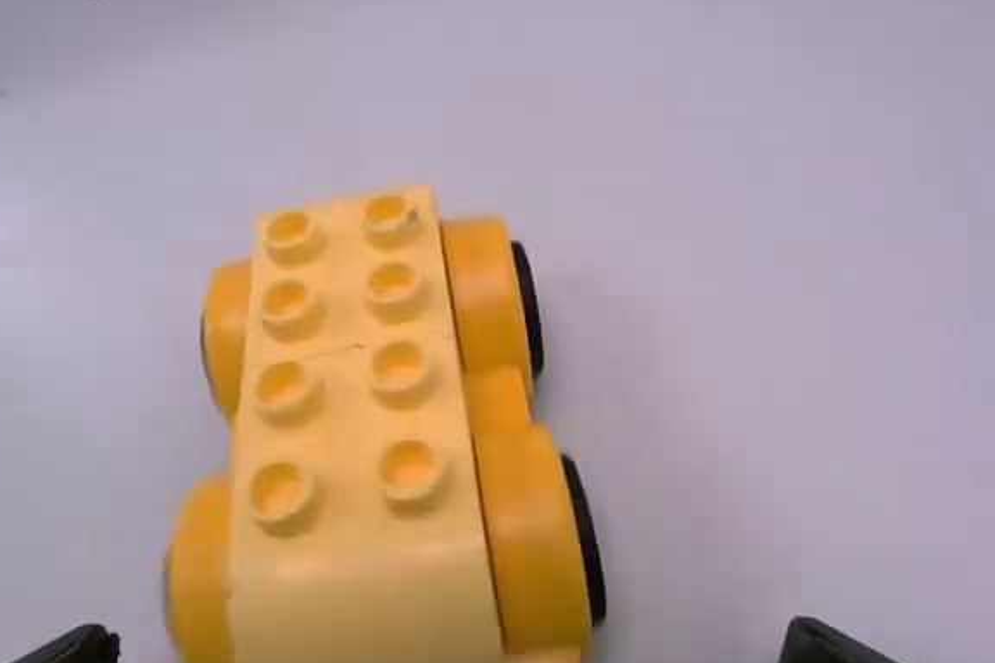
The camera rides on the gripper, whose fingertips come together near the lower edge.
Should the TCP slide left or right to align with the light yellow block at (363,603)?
left
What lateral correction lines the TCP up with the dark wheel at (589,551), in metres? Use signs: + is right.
+0.019
